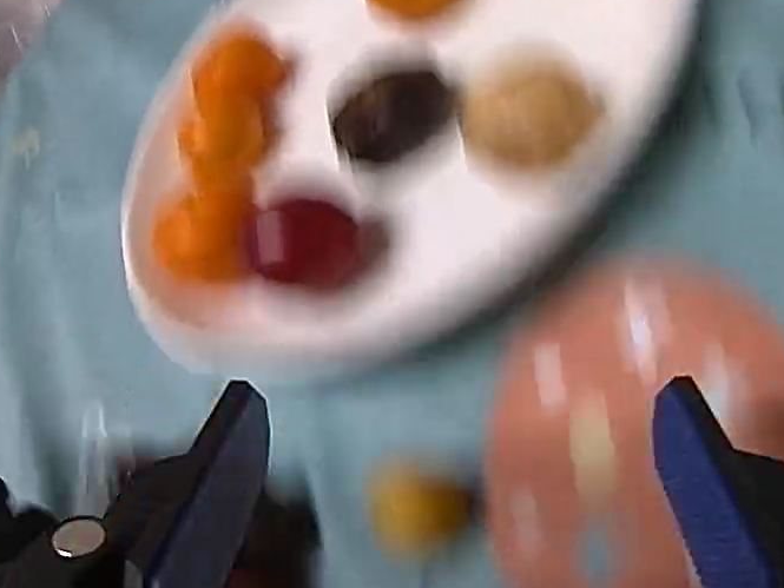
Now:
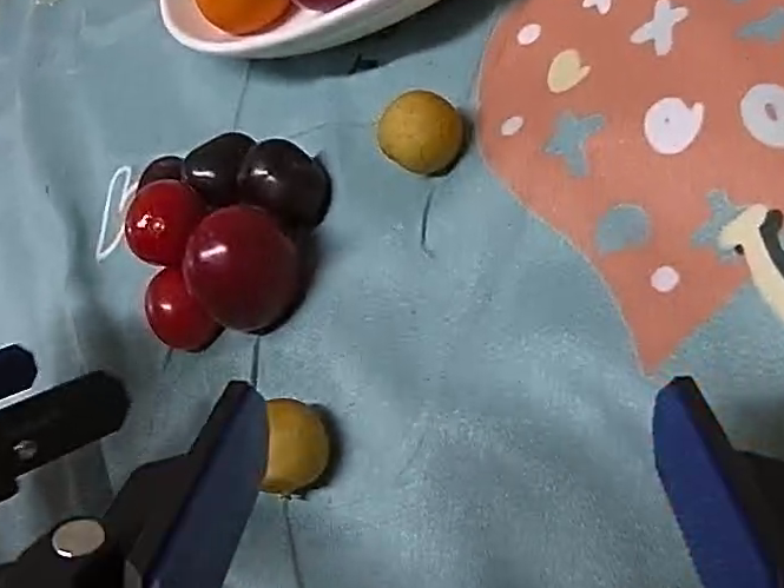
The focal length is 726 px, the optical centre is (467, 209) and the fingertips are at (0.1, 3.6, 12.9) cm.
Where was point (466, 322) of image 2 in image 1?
out of view
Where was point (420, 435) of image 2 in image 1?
out of view
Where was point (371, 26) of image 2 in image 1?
[357, 355]
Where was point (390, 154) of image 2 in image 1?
[382, 529]
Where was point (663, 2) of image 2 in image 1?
[718, 357]
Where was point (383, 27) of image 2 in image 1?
[371, 350]
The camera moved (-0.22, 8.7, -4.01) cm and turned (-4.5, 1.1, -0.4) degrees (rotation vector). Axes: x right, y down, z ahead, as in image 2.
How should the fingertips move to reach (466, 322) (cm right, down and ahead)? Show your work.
Match in image 1: out of view, so can't triangulate
Depth ≈ 19.4 cm
Right of the camera = (x − centre x) × depth / focal length = (466 − 467) × 19.4 / 726 = 0.0 cm
Down from the camera = (y − centre y) × depth / focal length = (322 − 209) × 19.4 / 726 = 3.0 cm
Offset = (right, down, depth) − fingertips = (0.0, 3.0, 19.4) − (0.1, 3.6, 12.9) = (-0.1, -0.6, 6.5) cm
If I closed now, would that point be between the fingertips? no
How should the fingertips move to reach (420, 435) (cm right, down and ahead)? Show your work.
Match in image 1: out of view, so can't triangulate
Depth ≈ 18.2 cm
Right of the camera ≈ -1.2 cm
Down from the camera ≈ 5.9 cm
Offset = (right, down, depth) − fingertips = (-1.2, 5.9, 18.2) − (0.1, 3.6, 12.9) = (-1.3, 2.3, 5.3) cm
If I closed now, would that point be between the fingertips? no
